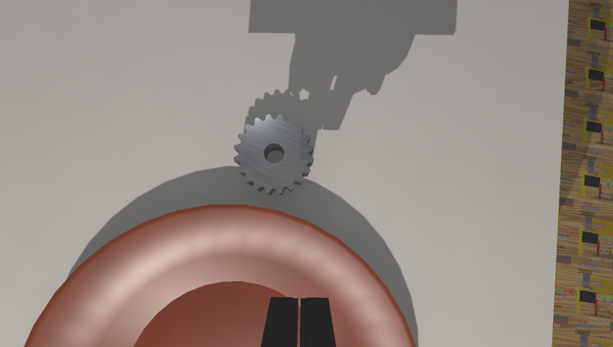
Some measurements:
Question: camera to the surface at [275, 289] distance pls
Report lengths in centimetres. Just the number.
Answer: 19.2

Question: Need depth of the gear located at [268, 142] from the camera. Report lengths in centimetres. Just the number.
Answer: 18.4

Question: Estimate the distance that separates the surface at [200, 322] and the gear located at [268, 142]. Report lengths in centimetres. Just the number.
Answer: 11.6

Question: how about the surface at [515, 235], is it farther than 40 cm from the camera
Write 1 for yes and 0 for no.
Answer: 0

